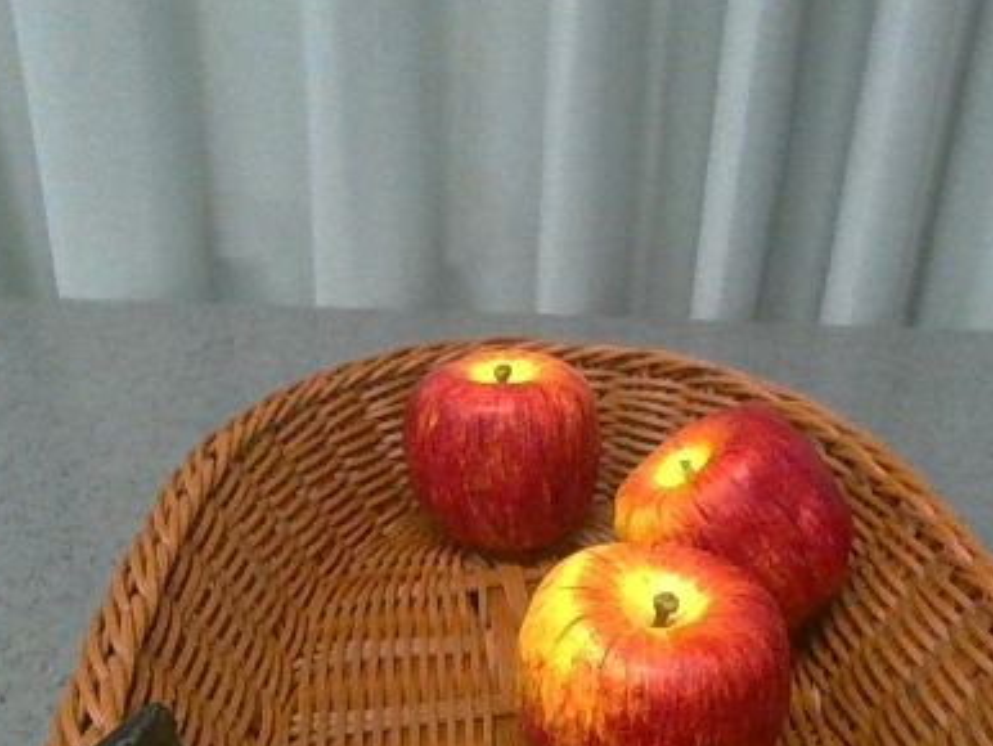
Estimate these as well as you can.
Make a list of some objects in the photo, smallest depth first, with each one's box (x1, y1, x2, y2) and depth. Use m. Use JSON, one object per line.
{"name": "red apple", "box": [615, 401, 854, 628], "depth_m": 0.293}
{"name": "red apple", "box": [404, 347, 599, 553], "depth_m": 0.340}

